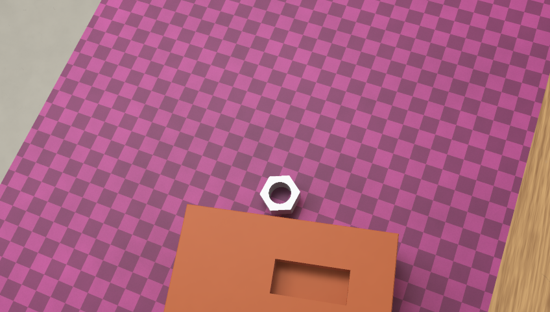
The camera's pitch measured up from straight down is 20 deg.
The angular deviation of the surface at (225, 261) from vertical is 90 deg.
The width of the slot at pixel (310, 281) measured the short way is 2.2 cm.
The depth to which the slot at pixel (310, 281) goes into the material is 1.1 cm.
